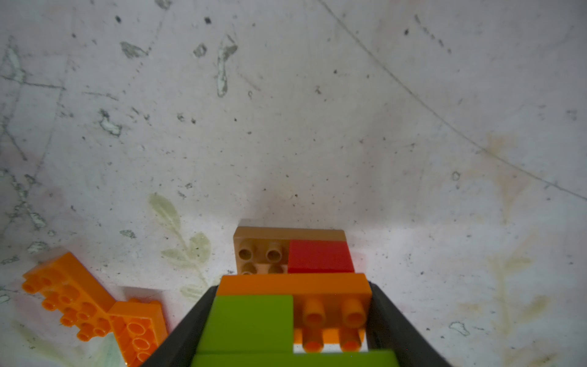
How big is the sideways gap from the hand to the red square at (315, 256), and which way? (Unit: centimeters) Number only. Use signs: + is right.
+1.2
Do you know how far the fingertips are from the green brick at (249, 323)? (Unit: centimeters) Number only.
2.7
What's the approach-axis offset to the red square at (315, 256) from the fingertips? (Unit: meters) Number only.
0.015
